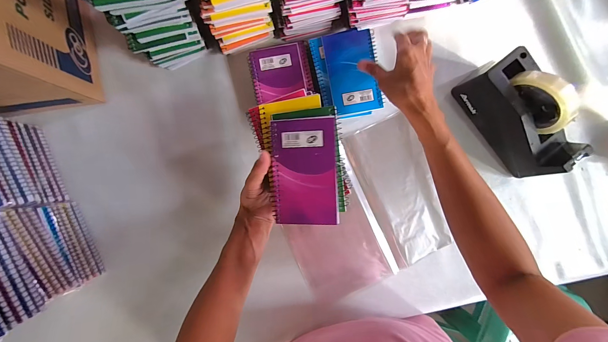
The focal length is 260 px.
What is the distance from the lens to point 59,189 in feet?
1.396

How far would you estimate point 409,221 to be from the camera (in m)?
0.468

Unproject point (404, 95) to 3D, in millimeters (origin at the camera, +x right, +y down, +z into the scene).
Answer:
(123, -93, 318)

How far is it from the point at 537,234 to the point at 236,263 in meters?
0.556

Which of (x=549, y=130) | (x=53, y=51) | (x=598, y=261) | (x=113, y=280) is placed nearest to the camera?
(x=53, y=51)

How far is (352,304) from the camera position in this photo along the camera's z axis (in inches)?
18.64

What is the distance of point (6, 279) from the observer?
0.301 metres

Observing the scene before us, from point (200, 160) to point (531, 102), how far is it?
53.4 centimetres

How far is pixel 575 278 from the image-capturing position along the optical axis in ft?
1.581

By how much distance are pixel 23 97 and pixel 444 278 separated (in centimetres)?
71.6

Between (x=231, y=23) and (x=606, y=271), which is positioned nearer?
(x=231, y=23)

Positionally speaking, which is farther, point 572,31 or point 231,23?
point 572,31

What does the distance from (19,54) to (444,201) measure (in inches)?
20.96

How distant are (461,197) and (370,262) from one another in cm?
22.7

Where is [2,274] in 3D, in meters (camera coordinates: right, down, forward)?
(-0.349, 0.120, 0.299)

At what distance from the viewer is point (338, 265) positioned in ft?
1.560

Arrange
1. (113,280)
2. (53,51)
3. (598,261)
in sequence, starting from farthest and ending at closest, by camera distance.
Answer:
1. (598,261)
2. (113,280)
3. (53,51)

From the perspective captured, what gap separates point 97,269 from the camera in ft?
1.420

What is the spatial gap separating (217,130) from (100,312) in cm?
37.9

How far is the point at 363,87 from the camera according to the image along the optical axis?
423 millimetres

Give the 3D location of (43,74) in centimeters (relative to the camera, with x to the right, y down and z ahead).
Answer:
(-32.8, -12.2, 32.6)

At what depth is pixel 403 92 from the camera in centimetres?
31.8
